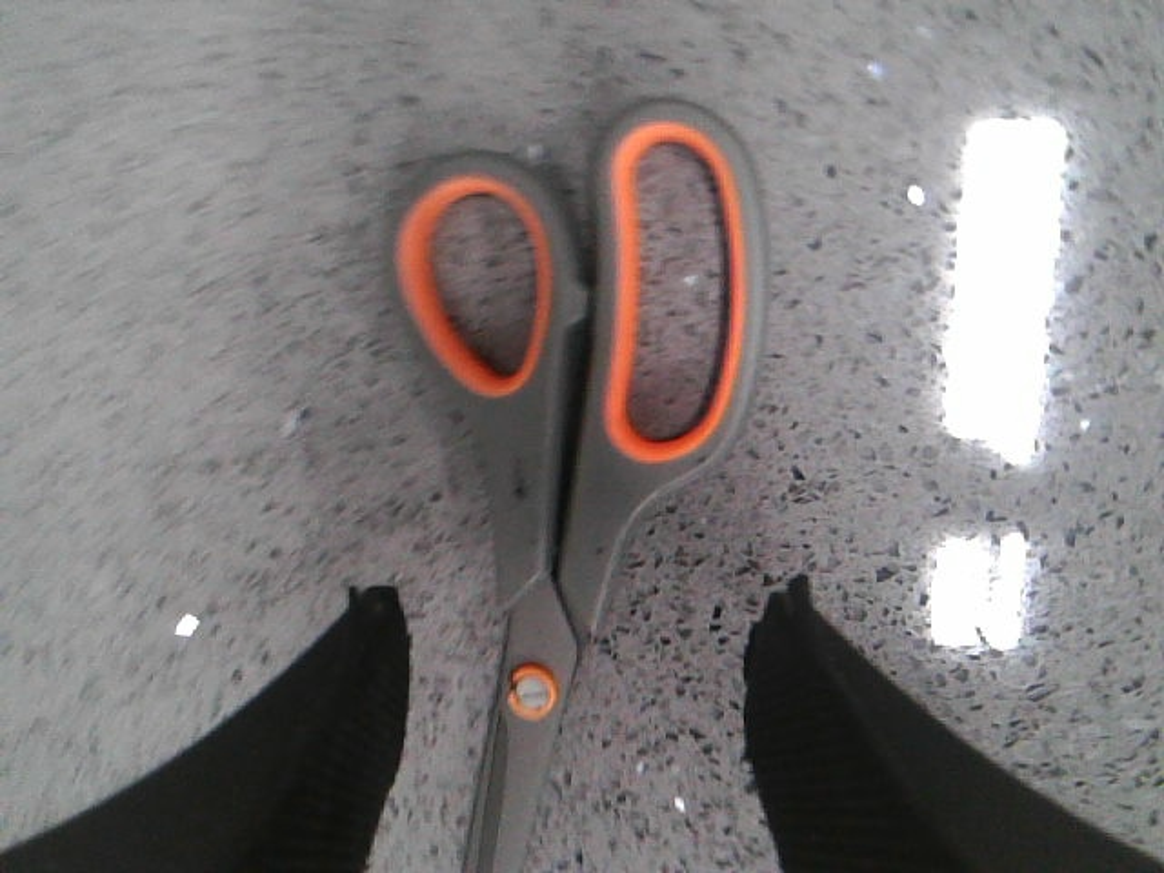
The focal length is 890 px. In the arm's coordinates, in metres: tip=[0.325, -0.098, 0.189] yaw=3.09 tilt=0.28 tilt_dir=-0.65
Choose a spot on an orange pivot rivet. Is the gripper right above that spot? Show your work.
Orange pivot rivet: at (531, 682)
Spot straight below the gripper: (650, 507)
Error right in the image ≈ -0.023 m
Error up in the image ≈ -0.040 m
Image right, in the arm's axes = (cos(yaw), sin(yaw)) = (cos(3.09), sin(3.09)) = (-0.999, 0.052)
Image up, in the arm's axes = (-sin(yaw), cos(yaw)) = (-0.052, -0.999)
Move = error right · image right + error up · image up = -0.023 · (-0.999, 0.052) + (-0.040) · (-0.052, -0.999) = (0.025, 0.039) m
Goal = tip + move = (0.325, -0.098) + (0.025, 0.039) = (0.350, -0.059) m
Length of the move = √(0.025² + 0.039²) = 0.046 m
Lined up (within 0.02 m)? 0.046 ≥ 0.02, so no
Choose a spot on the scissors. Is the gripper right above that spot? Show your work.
Scissors: at (571, 468)
Spot straight below the gripper: (650, 507)
Error right in the image ≈ -0.017 m
Error up in the image ≈ 0.006 m
Image right, in the arm's axes = (cos(yaw), sin(yaw)) = (cos(3.09), sin(3.09)) = (-0.999, 0.052)
Image up, in the arm's axes = (-sin(yaw), cos(yaw)) = (-0.052, -0.999)
Move = error right · image right + error up · image up = -0.017 · (-0.999, 0.052) + 0.006 · (-0.052, -0.999) = (0.017, -0.007) m
Goal = tip + move = (0.325, -0.098) + (0.017, -0.007) = (0.342, -0.105) m
Length of the move = √(0.017² + (-0.007)²) = 0.018 m
Lined up (within 0.02 m)? 0.018 < 0.02, so yes
